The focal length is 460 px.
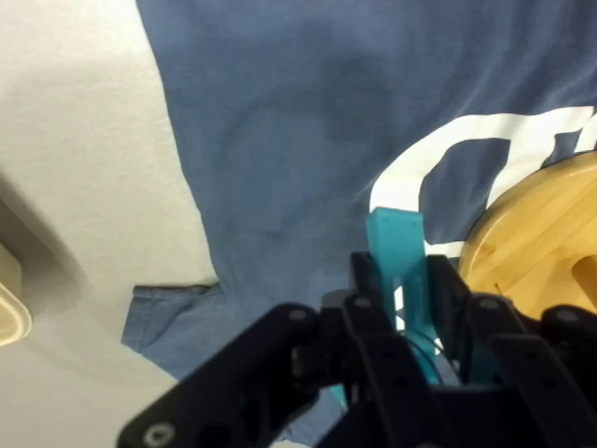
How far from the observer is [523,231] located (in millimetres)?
285

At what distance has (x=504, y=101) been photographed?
24.6 cm

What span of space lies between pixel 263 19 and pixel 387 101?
0.077 m

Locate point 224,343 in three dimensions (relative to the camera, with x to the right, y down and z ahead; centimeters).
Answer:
(-5.9, 9.5, 36.4)

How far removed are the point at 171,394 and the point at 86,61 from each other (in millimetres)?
197

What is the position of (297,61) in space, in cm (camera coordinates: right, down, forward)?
(0.0, -8.3, 23.3)

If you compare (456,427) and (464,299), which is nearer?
(456,427)

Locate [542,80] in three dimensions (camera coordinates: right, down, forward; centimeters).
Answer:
(13.0, -7.6, 23.9)

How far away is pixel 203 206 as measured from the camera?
0.285 meters

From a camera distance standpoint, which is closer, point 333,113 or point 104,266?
point 333,113

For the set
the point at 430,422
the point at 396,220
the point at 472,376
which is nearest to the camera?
the point at 430,422

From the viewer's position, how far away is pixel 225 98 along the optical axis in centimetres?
24.3

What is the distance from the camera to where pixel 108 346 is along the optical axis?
0.368 m

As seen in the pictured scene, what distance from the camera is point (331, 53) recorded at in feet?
0.755

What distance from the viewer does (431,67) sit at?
0.235 m

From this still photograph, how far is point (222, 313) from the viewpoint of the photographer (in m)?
0.342

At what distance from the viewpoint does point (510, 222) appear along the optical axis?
282mm

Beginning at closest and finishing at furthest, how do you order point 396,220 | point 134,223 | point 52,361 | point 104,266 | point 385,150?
point 396,220 → point 385,150 → point 134,223 → point 104,266 → point 52,361

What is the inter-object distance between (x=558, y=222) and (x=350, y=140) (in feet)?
0.469

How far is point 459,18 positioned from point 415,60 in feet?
0.091

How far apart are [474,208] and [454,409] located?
219 millimetres

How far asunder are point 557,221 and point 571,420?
0.782ft

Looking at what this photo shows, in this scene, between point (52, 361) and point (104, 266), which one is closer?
point (104, 266)
